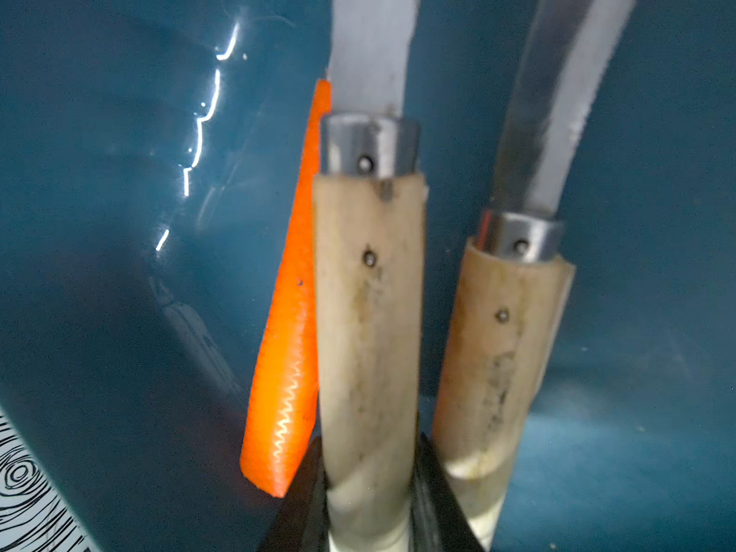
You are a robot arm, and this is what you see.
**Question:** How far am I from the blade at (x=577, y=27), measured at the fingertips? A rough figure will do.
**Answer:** Approximately 106 millimeters.

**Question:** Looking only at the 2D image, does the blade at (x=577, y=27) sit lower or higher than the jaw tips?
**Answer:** Higher.

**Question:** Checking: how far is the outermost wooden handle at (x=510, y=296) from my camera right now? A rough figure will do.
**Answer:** Approximately 63 millimeters.

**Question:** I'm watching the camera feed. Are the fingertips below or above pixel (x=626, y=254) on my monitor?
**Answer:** Below.

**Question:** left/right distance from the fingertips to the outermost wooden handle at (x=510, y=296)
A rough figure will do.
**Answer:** Right by 28 millimeters.

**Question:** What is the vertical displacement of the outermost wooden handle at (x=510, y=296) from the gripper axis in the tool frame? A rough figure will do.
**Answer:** Up by 56 millimeters.

